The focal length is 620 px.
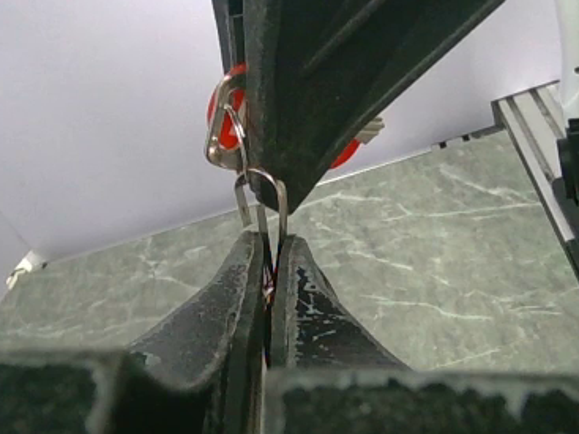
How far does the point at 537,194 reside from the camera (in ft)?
2.028

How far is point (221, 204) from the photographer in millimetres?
886

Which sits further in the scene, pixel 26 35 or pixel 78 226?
pixel 78 226

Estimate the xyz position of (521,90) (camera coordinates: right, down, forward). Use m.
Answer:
(0.293, -0.159, 0.763)

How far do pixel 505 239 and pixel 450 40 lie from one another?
0.485 m

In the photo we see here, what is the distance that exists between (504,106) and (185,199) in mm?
449

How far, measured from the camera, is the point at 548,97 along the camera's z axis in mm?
738

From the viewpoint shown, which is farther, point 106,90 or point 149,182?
point 149,182

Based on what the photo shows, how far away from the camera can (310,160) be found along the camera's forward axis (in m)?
0.148

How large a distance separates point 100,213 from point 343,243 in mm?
406

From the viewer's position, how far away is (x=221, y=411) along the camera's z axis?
0.186 ft

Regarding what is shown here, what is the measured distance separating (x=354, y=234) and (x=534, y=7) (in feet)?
1.112

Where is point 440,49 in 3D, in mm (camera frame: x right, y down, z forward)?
(35, -39, 141)

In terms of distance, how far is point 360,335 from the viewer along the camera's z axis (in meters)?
0.089

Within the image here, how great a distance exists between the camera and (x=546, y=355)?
0.480 meters

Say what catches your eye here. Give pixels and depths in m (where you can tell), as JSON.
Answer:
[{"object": "keyring", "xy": [261, 180]}, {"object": "red key", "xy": [229, 95], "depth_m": 0.140}]

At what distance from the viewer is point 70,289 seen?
822 millimetres

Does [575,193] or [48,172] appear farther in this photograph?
[48,172]
